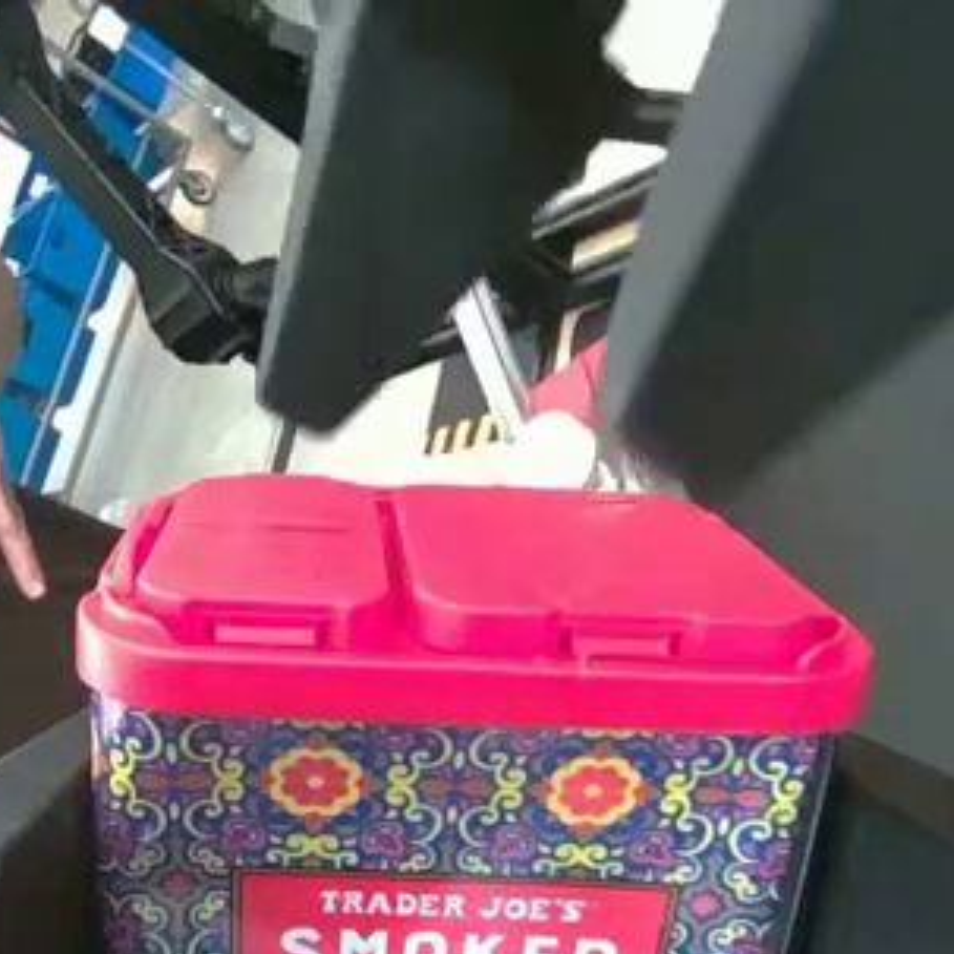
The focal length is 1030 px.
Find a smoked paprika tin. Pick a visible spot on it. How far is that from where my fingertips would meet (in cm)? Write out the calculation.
Where the fingertips would meet: at (462, 745), depth ≈ 10.9 cm
Smoked paprika tin: at (470, 835), depth ≈ 8.2 cm
Ahead = object depth − fingertip depth = 8.2 − 10.9 = -2.7 cm
Right of the fingertips ≈ -0.2 cm
Down from the fingertips ≈ 0.3 cm
Distance = √(ahead² + right² + down²) = √((-2.7)² + (-0.2)² + 0.3²) = 2.7 cm
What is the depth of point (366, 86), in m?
0.13
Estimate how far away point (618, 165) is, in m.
0.66
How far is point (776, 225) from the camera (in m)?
0.06
